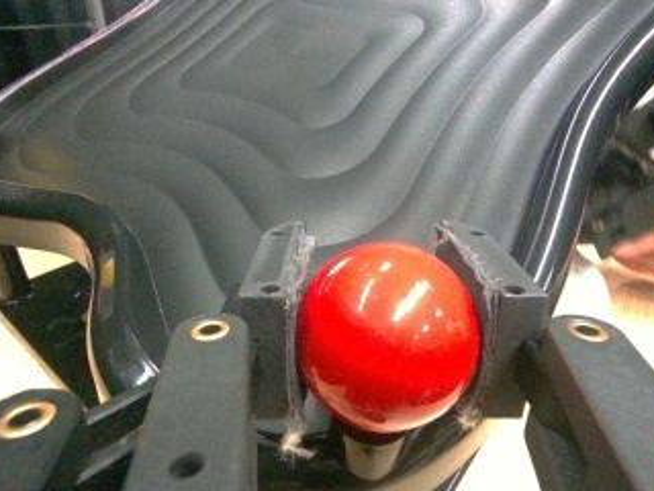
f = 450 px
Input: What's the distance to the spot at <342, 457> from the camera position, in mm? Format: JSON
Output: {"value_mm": 92}
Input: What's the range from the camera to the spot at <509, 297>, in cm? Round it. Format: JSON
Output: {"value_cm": 8}
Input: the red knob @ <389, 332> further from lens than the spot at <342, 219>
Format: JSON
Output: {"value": false}
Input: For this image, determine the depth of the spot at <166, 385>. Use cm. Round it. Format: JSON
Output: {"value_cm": 6}
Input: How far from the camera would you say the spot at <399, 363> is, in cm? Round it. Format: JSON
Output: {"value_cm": 7}
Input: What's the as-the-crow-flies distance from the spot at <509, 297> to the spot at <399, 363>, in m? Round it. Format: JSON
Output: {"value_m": 0.02}
